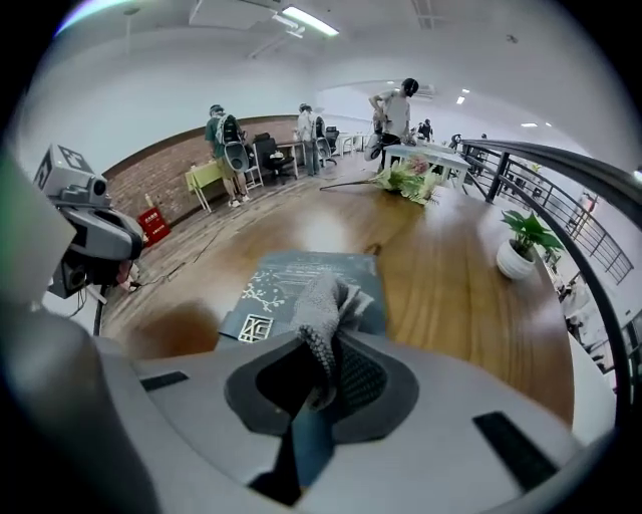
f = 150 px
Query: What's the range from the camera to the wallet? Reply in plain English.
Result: I can't see the wallet here.
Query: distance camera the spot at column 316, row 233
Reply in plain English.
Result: It's about 237 mm away.
